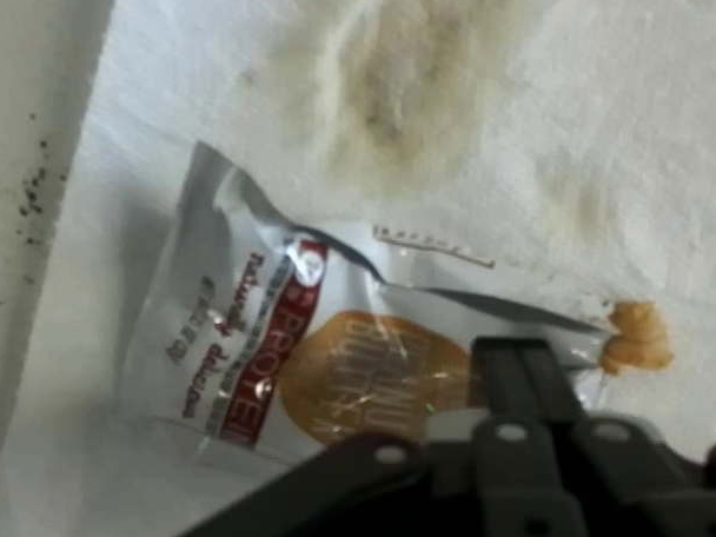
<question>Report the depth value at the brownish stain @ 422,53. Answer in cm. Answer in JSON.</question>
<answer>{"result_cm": 17.0}</answer>
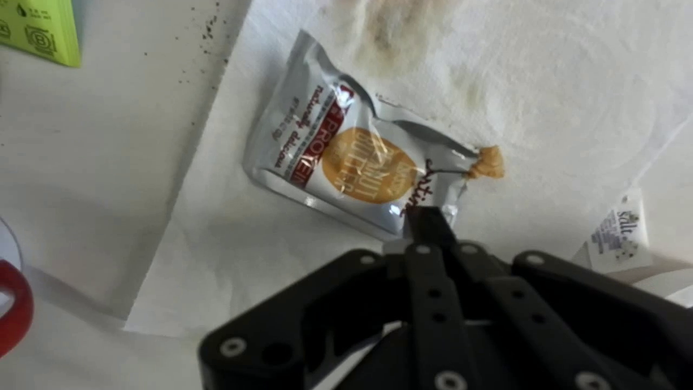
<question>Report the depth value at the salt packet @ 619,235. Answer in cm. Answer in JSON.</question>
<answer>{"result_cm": 18.4}</answer>
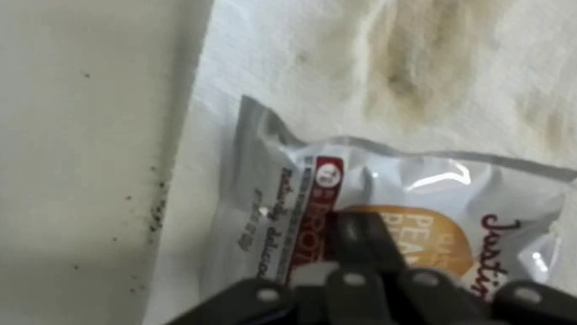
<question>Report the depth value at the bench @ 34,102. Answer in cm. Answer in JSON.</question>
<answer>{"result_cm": 17.4}</answer>
